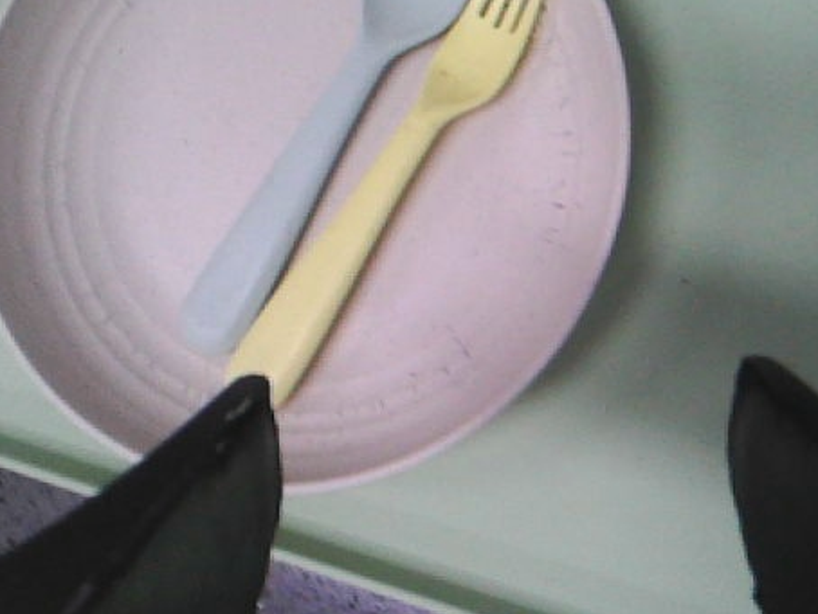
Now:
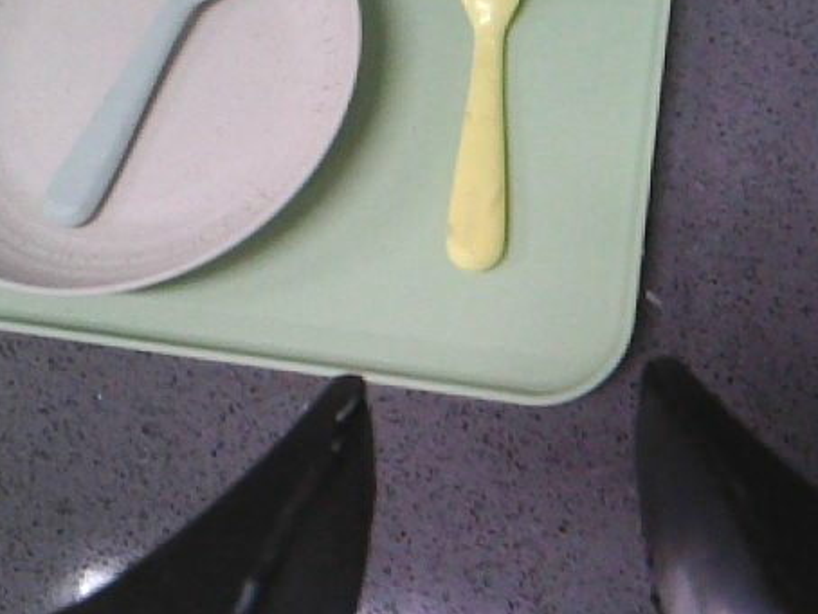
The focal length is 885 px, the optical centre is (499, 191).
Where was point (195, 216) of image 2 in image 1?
[374, 363]
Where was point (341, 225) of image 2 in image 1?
[564, 401]
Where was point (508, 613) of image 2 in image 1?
out of view
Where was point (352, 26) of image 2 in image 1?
[620, 139]
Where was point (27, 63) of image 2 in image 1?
[164, 100]
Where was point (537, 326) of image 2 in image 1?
out of view
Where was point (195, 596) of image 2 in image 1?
on the gripper
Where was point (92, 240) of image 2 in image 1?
hidden
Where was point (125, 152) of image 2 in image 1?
[287, 253]
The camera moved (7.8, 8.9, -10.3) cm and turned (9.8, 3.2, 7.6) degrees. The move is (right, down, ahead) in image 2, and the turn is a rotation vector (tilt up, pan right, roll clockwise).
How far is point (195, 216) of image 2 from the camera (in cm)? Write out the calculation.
In image 1: (374, 363)
Lens distortion: small
With the camera's turn undone = (374, 363) rotated by (-9.8, -3.2, -7.6) degrees = (351, 549)
Disparity in y = 549 - 216 = 333 px
Pixels from centre = 549 - 191 = 358 px
Depth = (focal length * move down - pixels from centre * move ahead) / disparity = (885 * 8.9 - 358 * (-10.3)) / 333 = (7876.5 - (-3687.4)) / 333 = 11563.9 / 333 = 34.7 cm
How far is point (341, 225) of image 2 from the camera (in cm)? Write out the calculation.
In image 1: (564, 401)
Lens distortion: small
With the camera's turn undone = (564, 401) rotated by (-9.8, -3.2, -7.6) degrees = (556, 560)
Disparity in y = 560 - 225 = 335 px
Pixels from centre = 560 - 191 = 369 px
Depth = (focal length * move down - pixels from centre * move ahead) / disparity = (885 * 8.9 - 369 * (-10.3)) / 335 = (7876.5 - (-3800.7)) / 335 = 11677.2 / 335 = 34.9 cm
